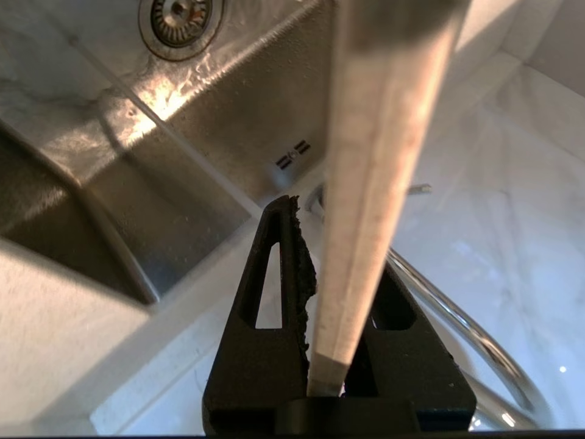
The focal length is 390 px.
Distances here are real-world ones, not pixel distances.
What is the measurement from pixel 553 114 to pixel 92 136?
66.1 centimetres

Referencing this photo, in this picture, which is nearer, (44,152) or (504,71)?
(44,152)

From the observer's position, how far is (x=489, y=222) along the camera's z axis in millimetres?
550

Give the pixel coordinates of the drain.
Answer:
[180,12]

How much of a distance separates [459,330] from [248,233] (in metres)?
0.26

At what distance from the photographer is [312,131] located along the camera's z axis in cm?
51.6

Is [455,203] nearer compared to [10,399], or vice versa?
[10,399]

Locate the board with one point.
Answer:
(376,152)

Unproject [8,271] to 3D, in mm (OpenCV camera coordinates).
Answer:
(-180, 33, 238)

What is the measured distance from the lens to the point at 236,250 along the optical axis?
47.0 centimetres

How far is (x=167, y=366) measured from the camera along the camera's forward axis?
49.8 cm

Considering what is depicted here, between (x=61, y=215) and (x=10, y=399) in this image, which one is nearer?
(x=10, y=399)

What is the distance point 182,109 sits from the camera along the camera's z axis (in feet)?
1.75

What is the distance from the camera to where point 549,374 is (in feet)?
1.55

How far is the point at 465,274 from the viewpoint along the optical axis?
20.61 inches

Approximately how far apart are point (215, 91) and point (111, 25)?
0.17 meters

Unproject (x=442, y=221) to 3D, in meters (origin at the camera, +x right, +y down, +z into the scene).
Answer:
(0.206, 0.003, 0.553)

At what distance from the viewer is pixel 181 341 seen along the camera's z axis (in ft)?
1.66

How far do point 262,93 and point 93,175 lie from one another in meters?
0.25
